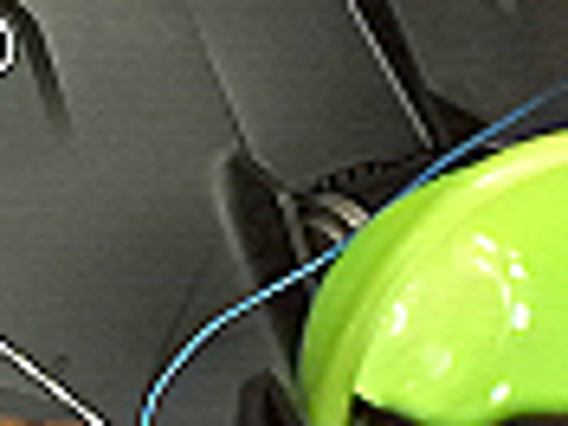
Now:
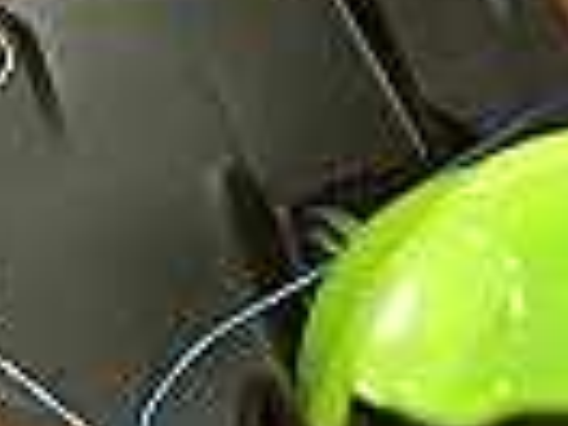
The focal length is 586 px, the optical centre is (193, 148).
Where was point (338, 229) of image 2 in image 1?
[343, 216]
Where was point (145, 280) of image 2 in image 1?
[147, 269]
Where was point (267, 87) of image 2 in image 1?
[271, 75]
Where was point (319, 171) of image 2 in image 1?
[323, 158]
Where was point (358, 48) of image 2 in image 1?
[363, 39]
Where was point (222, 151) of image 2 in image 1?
[224, 138]
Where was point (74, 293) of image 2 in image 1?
[76, 282]
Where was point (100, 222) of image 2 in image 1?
[102, 211]
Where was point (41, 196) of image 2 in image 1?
[43, 185]
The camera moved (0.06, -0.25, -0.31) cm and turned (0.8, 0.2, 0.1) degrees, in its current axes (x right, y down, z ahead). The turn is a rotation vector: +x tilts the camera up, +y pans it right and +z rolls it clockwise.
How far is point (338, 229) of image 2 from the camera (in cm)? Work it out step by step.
In image 1: (343, 216)
Lens distortion: small
Without the rotation = (343, 216) rotated by (-0.8, -0.2, -0.1) degrees = (341, 224)
Shift in y = 224 - 229 = -5 px, too small to triangulate
Depth by eye ~ 39.8 cm
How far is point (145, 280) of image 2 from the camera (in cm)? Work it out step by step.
In image 1: (147, 269)
Lens distortion: small
Without the rotation = (147, 269) rotated by (-0.8, -0.2, -0.1) degrees = (145, 278)
Shift in y = 278 - 280 = -2 px, too small to triangulate
Depth by eye ~ 42.3 cm
